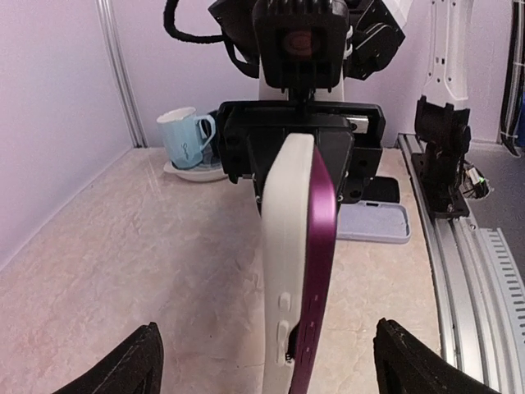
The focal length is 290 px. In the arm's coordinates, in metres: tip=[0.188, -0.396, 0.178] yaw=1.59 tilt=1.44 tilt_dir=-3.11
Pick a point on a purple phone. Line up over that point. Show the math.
Purple phone: at (321, 271)
Where the gripper would land: (266, 340)
Gap right in the image ≈ 0.020 m
Gap up in the image ≈ 0.004 m
Image right, in the arm's axes = (cos(yaw), sin(yaw)) = (cos(1.59), sin(1.59)) = (-0.019, 1.000)
Image up, in the arm's axes = (-sin(yaw), cos(yaw)) = (-1.000, -0.019)
Move = gap right * image right + gap up * image up = 0.020 * (-0.019, 1.000) + 0.004 * (-1.000, -0.019) = (-0.004, 0.020) m
Goal = tip + move = (0.188, -0.396) + (-0.004, 0.020) = (0.184, -0.376) m
Length of the move = sqrt((-0.004)^2 + 0.020^2) = 0.02040 m
Lined up to begin with (within 0.02 m)? 0.02040 >= 0.02, so no
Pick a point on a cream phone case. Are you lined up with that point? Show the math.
Cream phone case: at (283, 246)
Where the gripper would land: (266, 340)
Gap right in the image ≈ 0.010 m
Gap up in the image ≈ 0.006 m
Image right, in the arm's axes = (cos(yaw), sin(yaw)) = (cos(1.59), sin(1.59)) = (-0.019, 1.000)
Image up, in the arm's axes = (-sin(yaw), cos(yaw)) = (-1.000, -0.019)
Move = gap right * image right + gap up * image up = 0.010 * (-0.019, 1.000) + 0.006 * (-1.000, -0.019) = (-0.006, 0.010) m
Goal = tip + move = (0.188, -0.396) + (-0.006, 0.010) = (0.182, -0.386) m
Length of the move = sqrt((-0.006)^2 + 0.010^2) = 0.012 m
Lined up (within 0.02 m)? 0.012 < 0.02, so yes
